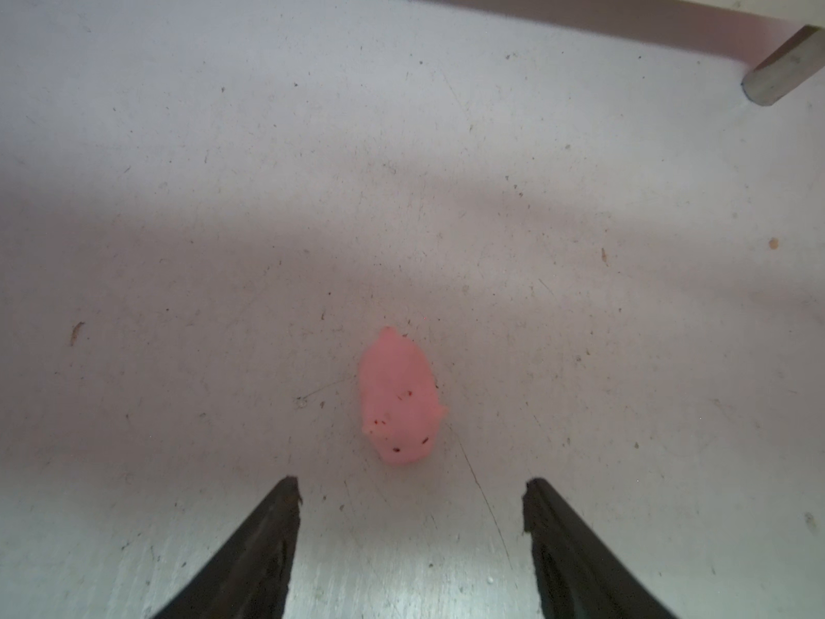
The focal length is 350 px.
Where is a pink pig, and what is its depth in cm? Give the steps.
Pixel: (403, 411)
Endpoints: (361, 410), (434, 380)
Size in the image = sqrt((434 - 361)**2 + (410 - 380)**2) = 79 px
Real size ~ 3.0 cm
Distance from the camera = focal length * real size / size in the image = 350 * 3.0 / 79 = 13.3 cm
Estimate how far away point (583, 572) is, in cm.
6.5
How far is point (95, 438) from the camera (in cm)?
13.5
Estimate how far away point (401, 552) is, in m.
0.140
